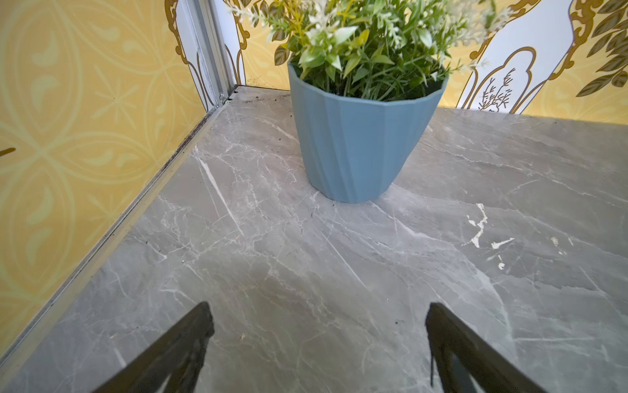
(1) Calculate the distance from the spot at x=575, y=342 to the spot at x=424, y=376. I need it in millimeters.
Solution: Close to 120 mm.
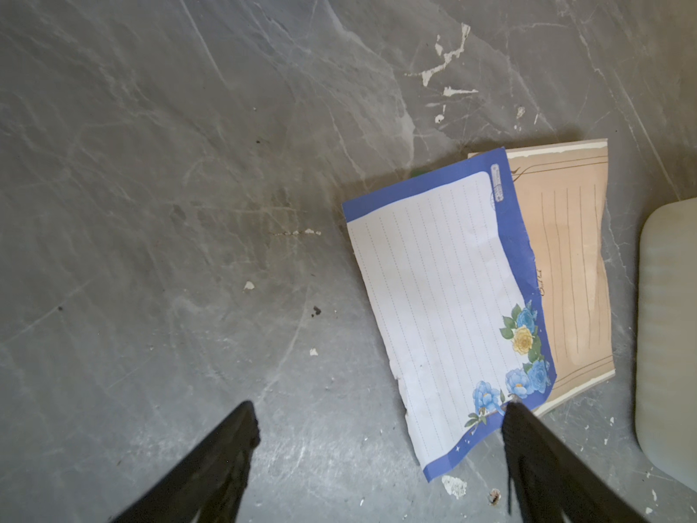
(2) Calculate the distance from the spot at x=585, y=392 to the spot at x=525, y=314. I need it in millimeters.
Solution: Close to 102 mm.
